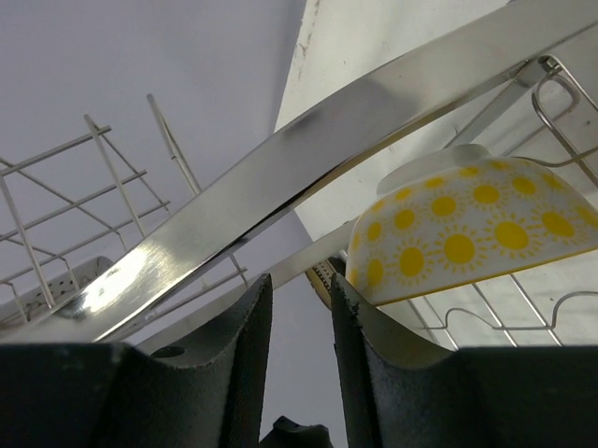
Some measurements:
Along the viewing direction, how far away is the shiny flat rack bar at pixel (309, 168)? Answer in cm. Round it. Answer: Roughly 10 cm from the viewpoint.
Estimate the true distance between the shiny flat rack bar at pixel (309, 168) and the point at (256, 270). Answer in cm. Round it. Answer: I'd say 72 cm.
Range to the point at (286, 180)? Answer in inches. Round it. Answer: Roughly 4 in from the viewpoint.
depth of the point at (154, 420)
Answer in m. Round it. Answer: I'd say 0.04 m.
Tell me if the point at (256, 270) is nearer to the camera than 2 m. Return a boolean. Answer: True
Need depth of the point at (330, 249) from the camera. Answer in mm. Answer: Close to 352 mm.
